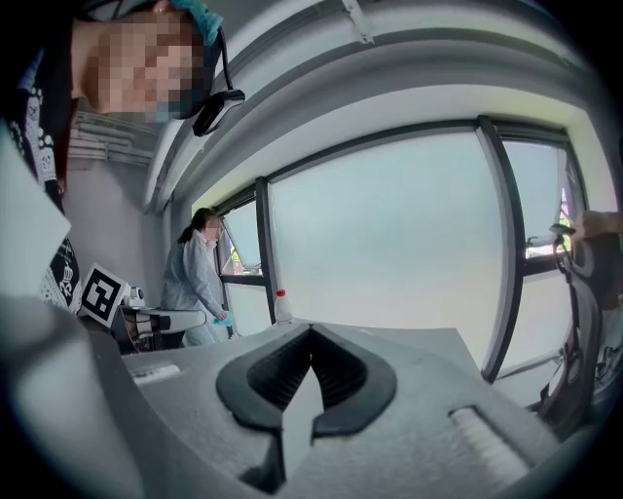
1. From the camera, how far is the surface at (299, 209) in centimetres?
108.2
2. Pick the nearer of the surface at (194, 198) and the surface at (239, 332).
surface at (194, 198)
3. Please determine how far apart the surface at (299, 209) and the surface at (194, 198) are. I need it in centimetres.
125.3
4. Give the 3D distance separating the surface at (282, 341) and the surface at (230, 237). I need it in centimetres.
180.0
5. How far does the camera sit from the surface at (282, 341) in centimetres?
8.3
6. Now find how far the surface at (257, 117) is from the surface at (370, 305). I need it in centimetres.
141.1
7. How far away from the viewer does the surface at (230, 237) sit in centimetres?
158.8
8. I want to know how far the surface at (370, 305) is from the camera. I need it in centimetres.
88.4
